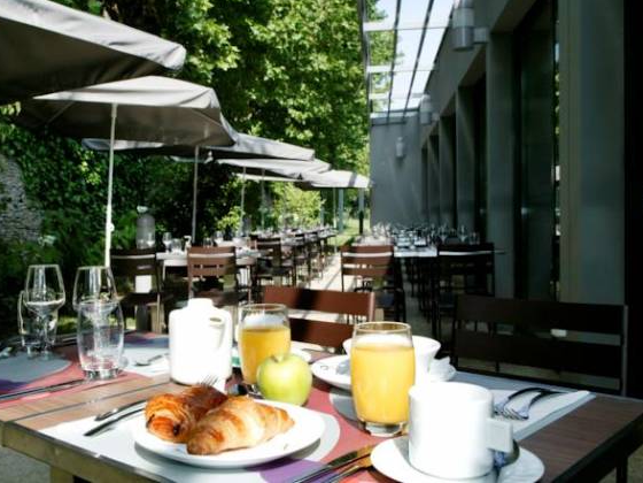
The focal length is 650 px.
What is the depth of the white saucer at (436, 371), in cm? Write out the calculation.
Edges: (312, 372), (455, 375)
True size ≈ 29.9 cm
Size in the image = √((455 − 312)² + (375 − 372)²) = 143 px
Distance from the camera = focal length × true size / size in the image = 650 × 29.9 / 143 = 135.9 cm
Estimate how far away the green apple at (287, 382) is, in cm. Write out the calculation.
Edges: (255, 378), (313, 378)
True size ≈ 10.4 cm
Size in the image = 313 − 255 = 58 px
Distance from the camera = focal length × true size / size in the image = 650 × 10.4 / 58 = 116.6 cm
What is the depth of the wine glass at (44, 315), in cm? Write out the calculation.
Edges: (52, 263), (28, 355)
True size ≈ 25.4 cm
Size in the image = √((52 − 28)² + (355 − 263)²) = 95 px
Distance from the camera = focal length × true size / size in the image = 650 × 25.4 / 95 = 173.8 cm
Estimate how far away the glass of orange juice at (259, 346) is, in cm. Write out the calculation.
Edges: (254, 304), (254, 383)
True size ≈ 16.4 cm
Size in the image = 383 − 304 = 79 px
Distance from the camera = focal length × true size / size in the image = 650 × 16.4 / 79 = 134.9 cm
